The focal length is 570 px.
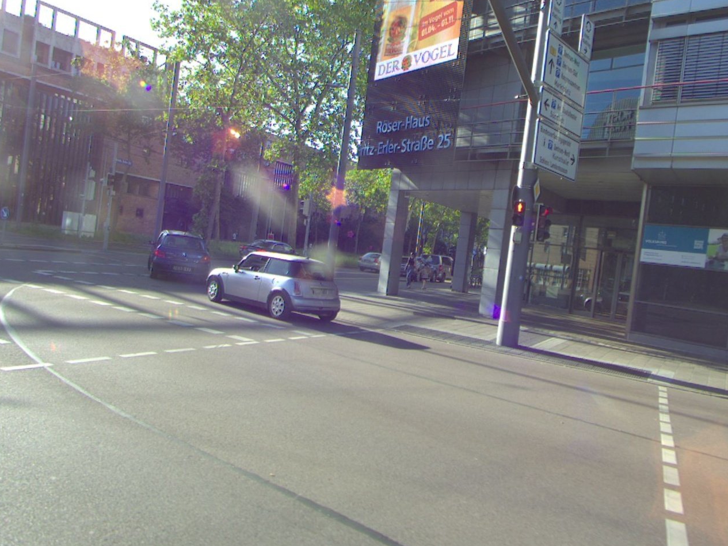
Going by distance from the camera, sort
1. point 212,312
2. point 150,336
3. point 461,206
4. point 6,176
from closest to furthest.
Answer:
point 150,336 < point 212,312 < point 461,206 < point 6,176

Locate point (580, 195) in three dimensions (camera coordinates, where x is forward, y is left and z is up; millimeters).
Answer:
(20155, -7837, 2689)

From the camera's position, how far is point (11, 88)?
50.0 metres

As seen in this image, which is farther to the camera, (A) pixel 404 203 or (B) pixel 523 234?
(A) pixel 404 203

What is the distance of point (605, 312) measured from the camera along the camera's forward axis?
24.6 metres

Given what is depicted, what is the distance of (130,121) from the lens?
131ft

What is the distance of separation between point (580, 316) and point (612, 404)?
13586 millimetres

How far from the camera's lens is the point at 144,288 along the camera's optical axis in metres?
14.9

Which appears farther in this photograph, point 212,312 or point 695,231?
point 695,231

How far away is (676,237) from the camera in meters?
14.8

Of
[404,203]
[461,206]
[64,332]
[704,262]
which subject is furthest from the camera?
[461,206]

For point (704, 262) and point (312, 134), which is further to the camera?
point (312, 134)

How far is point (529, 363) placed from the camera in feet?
36.0

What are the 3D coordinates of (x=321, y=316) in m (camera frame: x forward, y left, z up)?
(13.07, 0.95, -0.95)

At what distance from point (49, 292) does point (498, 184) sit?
1245 centimetres

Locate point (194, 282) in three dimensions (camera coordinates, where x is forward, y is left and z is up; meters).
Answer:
(18.69, 5.45, -0.29)

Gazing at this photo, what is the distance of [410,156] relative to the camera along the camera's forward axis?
19027 millimetres

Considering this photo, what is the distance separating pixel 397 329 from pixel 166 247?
315 inches

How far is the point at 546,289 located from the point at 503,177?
1254cm

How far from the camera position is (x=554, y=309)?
70.8 ft

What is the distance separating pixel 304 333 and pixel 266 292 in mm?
2292

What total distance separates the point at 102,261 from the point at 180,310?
10.8m

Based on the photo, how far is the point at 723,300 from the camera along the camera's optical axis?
45.9 feet
